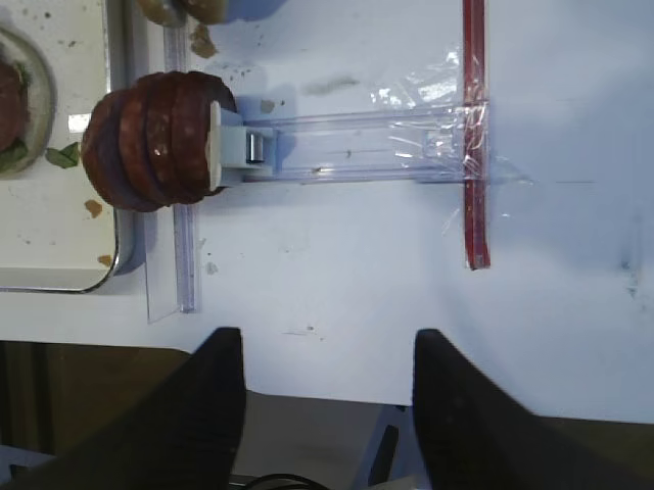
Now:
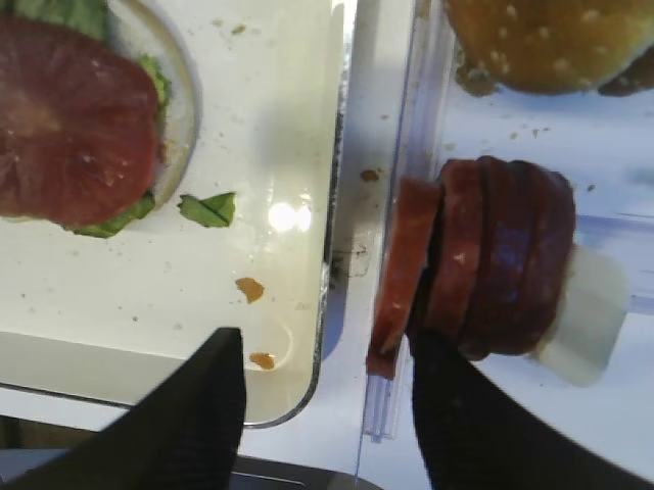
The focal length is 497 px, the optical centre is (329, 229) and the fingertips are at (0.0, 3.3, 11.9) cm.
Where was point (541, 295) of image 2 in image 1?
[185, 133]
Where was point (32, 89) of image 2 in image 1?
out of view
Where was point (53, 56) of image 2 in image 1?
out of view
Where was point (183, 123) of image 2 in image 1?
[39, 97]
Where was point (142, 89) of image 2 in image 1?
[9, 76]
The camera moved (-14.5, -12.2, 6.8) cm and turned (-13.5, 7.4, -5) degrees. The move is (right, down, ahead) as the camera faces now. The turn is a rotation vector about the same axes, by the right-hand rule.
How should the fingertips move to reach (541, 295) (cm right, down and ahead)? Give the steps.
Same point in image 1: (185, 133)
Lens distortion: small
Without the rotation = (185, 133) rotated by (13.5, -7.4, 5) degrees = (112, -23)
Parallax in x = 112 - 541 = -429 px
Pixels from centre = 112 - 329 = -217 px
Depth = (focal length · move right - pixels from centre · move ahead) / parallax = (497 · (-14.5) - (-217) · 6.8) / (-429) = (-7206.5 - (-1475.6)) / (-429) = -5730.9 / (-429) = 13.4 cm
Right of the camera = (x - centre x) · depth / focal length = (541 - 329) · 13.4 / 497 = 5.7 cm
Down from the camera = (y - centre y) · depth / focal length = (295 - 229) · 13.4 / 497 = 1.8 cm
From the fingertips = (right, down, depth) - fingertips = (5.7, 1.8, 13.4) - (0.0, 3.3, 11.9) = (5.7, -1.5, 1.5) cm
Between the fingers? no
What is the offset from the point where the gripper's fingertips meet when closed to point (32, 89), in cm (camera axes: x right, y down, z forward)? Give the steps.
Same point in image 1: out of view, so can't triangulate
Depth by eye ≈ 15.4 cm
Right of the camera = (x - centre x) · depth / focal length = (32 - 329) · 15.4 / 497 = -9.2 cm
Down from the camera = (y - centre y) · depth / focal length = (89 - 229) · 15.4 / 497 = -4.3 cm
From the fingertips = (right, down, depth) - fingertips = (-9.2, -4.3, 15.4) - (0.0, 3.3, 11.9) = (-9.2, -7.6, 3.5) cm
Between the fingers? no
